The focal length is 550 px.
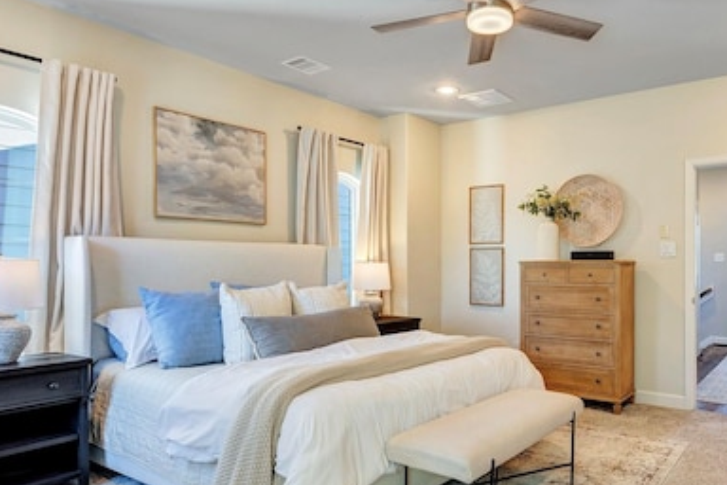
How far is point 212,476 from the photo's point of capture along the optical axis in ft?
8.42

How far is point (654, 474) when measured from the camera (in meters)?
3.02

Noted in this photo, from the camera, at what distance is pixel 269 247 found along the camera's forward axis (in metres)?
4.54

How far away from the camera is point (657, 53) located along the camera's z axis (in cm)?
387

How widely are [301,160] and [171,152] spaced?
1.13 m

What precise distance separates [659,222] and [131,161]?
13.9 feet

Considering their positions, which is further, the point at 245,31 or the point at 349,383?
the point at 245,31

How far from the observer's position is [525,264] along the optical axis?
491 cm

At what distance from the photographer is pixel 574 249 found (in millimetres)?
5096

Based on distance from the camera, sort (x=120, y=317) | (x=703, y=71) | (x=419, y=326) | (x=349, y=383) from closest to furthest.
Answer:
(x=349, y=383) → (x=120, y=317) → (x=703, y=71) → (x=419, y=326)

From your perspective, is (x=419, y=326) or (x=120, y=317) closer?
(x=120, y=317)

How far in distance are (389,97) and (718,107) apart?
9.35ft

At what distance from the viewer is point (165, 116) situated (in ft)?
13.8

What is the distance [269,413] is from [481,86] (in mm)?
3505

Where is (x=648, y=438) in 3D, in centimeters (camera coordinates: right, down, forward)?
(204, 140, 366)

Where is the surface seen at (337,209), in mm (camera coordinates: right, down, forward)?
(-212, -303, 5279)

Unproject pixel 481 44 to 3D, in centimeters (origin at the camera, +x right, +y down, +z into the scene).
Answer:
(68, -112, 311)

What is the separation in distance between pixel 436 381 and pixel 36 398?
6.67 feet

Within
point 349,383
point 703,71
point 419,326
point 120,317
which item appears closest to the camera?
point 349,383

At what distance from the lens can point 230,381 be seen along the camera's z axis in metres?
2.68

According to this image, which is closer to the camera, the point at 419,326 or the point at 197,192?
the point at 197,192

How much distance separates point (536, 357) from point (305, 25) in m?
3.30

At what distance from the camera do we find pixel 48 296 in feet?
11.8
